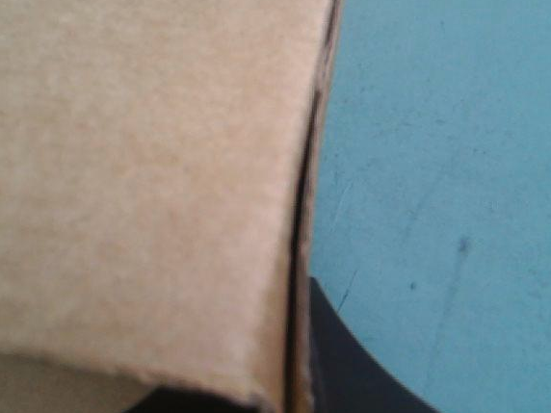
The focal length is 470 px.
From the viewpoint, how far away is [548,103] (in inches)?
11.45

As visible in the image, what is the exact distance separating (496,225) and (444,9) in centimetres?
14.3

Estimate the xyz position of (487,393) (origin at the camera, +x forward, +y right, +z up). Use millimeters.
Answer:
(258, 112, -98)

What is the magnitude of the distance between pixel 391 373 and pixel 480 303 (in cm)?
6.2

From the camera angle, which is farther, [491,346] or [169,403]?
[491,346]

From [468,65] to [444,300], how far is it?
145 millimetres

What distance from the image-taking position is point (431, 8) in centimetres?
30.5

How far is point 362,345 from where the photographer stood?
262 mm

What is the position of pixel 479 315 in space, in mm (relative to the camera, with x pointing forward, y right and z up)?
(265, 111, -59)

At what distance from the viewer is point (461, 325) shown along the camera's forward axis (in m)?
0.264

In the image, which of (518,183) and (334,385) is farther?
(518,183)

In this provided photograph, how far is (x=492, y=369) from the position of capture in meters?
0.260

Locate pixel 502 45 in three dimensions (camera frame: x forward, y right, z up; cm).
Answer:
(29.9, 14.3, 10.2)

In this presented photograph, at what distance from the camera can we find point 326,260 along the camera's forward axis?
271 mm

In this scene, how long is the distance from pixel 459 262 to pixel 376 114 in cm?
9.9

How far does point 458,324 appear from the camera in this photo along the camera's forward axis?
0.264m

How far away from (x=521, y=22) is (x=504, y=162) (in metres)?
0.096

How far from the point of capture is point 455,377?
0.259m

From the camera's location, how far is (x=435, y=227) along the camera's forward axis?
0.901 ft

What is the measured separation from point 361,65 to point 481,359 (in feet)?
0.598

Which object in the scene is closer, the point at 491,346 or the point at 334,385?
the point at 334,385
